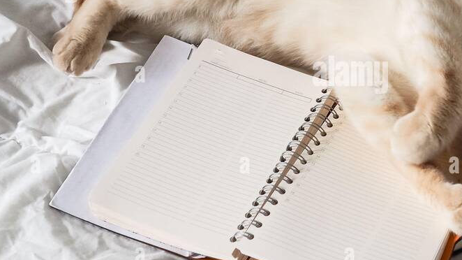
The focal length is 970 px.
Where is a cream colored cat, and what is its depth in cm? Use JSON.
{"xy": [344, 19], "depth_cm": 103.2}
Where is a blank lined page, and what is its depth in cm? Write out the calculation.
Pixel: (205, 150)
Opposite edges: (135, 230), (280, 66)
Size in pixels = sqrt((280 - 135)^2 + (230 - 66)^2) = 219 px
Physical size ≈ 20.9 cm
Depth = focal length * physical size / size in pixels = 970 * 20.9 / 219 = 92.6 cm
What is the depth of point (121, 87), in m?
0.996
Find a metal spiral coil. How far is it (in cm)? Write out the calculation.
Pixel: (289, 164)
Opposite edges: (236, 240), (336, 100)
Size in pixels = sqrt((336 - 236)^2 + (240 - 100)^2) = 172 px
Physical size ≈ 16.2 cm
Depth = focal length * physical size / size in pixels = 970 * 16.2 / 172 = 91.4 cm
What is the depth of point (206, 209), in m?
0.889
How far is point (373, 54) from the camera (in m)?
1.008
